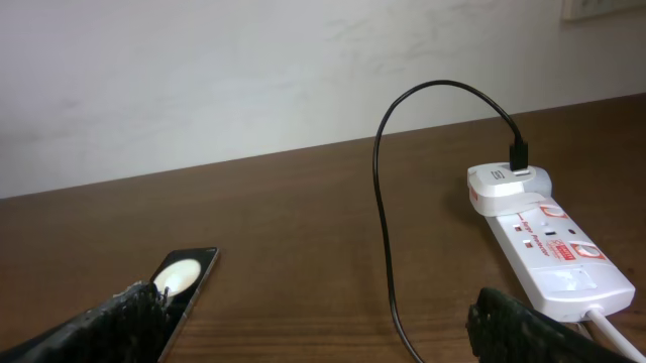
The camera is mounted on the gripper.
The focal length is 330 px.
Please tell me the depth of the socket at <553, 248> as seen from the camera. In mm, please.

Looks like 273 mm.

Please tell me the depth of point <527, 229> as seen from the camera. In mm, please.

Looks like 296 mm.

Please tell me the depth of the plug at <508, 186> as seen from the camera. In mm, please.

Looks like 311 mm.

